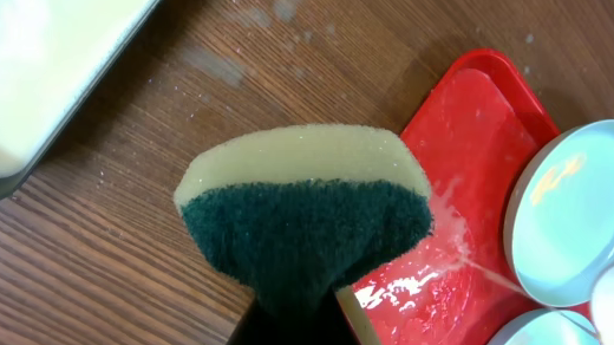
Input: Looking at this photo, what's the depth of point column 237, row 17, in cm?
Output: Around 24.3 centimetres
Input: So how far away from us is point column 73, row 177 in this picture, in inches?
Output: Around 8.6 inches
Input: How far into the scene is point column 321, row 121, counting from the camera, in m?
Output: Around 0.276 metres
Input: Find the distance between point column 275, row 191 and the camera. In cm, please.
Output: Around 7.2 centimetres
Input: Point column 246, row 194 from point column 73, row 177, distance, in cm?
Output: Around 19.3 centimetres
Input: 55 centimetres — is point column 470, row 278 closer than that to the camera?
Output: Yes
